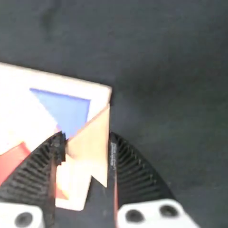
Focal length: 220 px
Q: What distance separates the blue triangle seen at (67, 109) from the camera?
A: approximately 6.5 in
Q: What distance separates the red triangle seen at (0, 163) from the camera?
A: approximately 7.2 in
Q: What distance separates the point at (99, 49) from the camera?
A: approximately 6.0 in
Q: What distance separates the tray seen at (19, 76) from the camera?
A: approximately 6.1 in
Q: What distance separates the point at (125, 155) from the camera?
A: approximately 4.4 in
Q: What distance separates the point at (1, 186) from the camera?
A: approximately 3.4 in
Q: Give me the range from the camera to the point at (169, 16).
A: approximately 5.8 in
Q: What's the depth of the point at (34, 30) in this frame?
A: approximately 5.8 in
